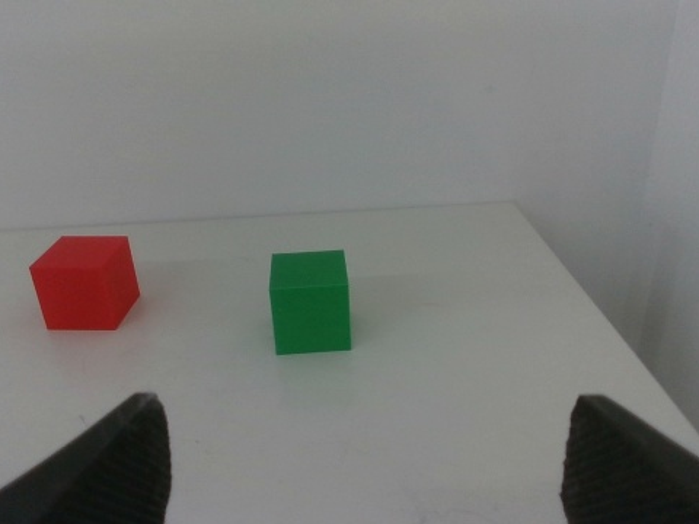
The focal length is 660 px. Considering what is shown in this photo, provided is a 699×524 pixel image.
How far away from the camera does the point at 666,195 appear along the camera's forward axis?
0.640 m

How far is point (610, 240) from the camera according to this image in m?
0.712

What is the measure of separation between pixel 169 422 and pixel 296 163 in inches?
12.68

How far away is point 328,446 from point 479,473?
8.2 centimetres

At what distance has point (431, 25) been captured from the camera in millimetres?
589

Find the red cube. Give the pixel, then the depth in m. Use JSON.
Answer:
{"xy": [85, 283], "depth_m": 0.459}

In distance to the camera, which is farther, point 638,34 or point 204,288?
point 638,34

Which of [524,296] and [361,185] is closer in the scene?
[524,296]

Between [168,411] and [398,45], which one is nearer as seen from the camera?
[168,411]

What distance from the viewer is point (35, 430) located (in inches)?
15.06

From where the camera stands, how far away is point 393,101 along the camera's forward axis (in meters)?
0.618

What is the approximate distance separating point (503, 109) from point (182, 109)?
30.1cm

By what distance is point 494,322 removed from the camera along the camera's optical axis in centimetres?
47.2

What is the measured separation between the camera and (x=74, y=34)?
1.855ft

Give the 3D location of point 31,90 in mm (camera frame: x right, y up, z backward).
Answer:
(-283, 152, -583)

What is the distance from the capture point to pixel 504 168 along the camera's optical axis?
2.165 ft

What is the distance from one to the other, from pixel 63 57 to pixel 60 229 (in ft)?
0.547

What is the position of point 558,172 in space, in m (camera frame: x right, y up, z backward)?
(0.210, 0.090, -0.668)
